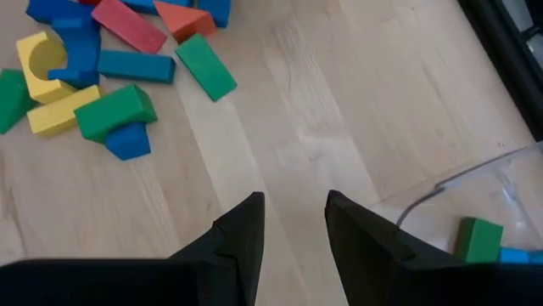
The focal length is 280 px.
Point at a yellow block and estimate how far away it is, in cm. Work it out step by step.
Pixel: (42, 53)
Opposite edges: (36, 34), (55, 100)
Size in pixels = √((55 − 36)² + (100 − 34)²) = 69 px
Real size ≈ 6.4 cm
Distance from the camera = focal length × real size / size in pixels = 280 × 6.4 / 69 = 26.0 cm
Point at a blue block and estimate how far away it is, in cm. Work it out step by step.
Pixel: (137, 66)
Opposite edges: (99, 62), (174, 70)
Size in pixels = √((174 − 99)² + (70 − 62)²) = 75 px
Real size ≈ 7.4 cm
Distance from the camera = focal length × real size / size in pixels = 280 × 7.4 / 75 = 27.6 cm
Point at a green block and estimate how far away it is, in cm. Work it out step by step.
Pixel: (197, 55)
Opposite edges: (186, 41), (225, 93)
Size in pixels = √((225 − 186)² + (93 − 41)²) = 65 px
Real size ≈ 5.9 cm
Distance from the camera = focal length × real size / size in pixels = 280 × 5.9 / 65 = 25.4 cm
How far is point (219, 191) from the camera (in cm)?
25.9
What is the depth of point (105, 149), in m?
0.27
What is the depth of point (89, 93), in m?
0.26
